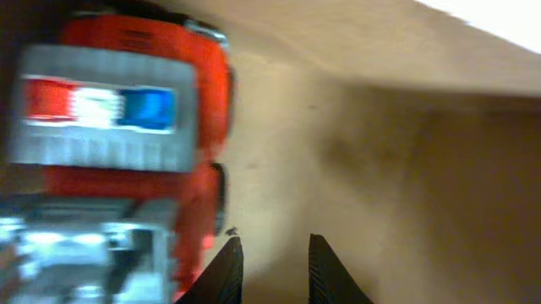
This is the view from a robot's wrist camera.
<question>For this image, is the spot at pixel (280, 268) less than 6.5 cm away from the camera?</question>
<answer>no</answer>
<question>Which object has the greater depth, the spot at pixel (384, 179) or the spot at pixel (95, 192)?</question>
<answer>spot at pixel (384, 179)</answer>
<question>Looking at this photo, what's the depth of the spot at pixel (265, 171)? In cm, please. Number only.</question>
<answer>14.6</answer>
